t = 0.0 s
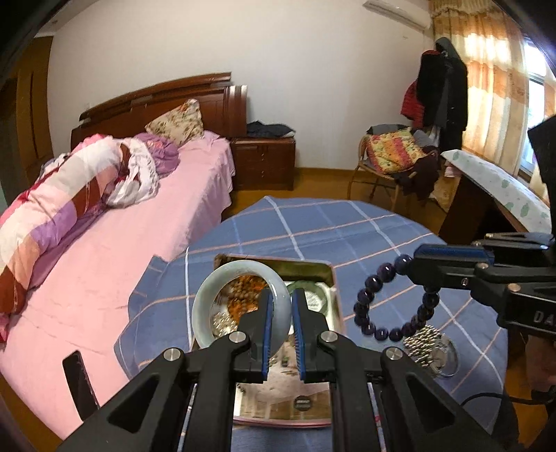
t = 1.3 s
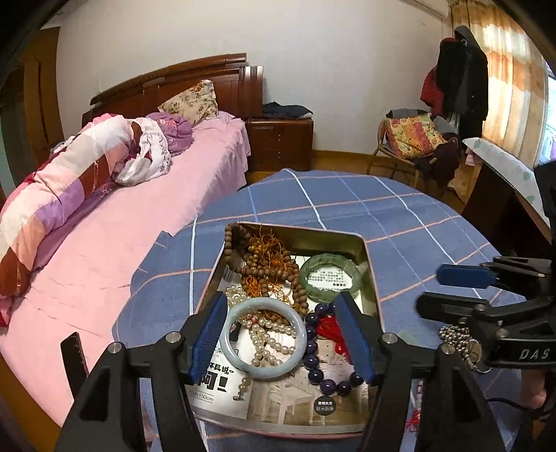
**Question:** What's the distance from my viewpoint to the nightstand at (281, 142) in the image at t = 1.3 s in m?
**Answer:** 1.598 m

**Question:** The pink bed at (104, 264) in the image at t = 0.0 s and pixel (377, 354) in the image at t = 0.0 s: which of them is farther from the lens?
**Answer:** the pink bed at (104, 264) in the image at t = 0.0 s

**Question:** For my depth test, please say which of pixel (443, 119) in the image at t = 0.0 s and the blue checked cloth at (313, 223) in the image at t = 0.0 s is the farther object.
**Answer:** pixel (443, 119) in the image at t = 0.0 s

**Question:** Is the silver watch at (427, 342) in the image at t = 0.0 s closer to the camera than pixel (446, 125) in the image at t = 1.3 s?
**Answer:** yes

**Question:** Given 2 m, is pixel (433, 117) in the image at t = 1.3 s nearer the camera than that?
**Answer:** yes

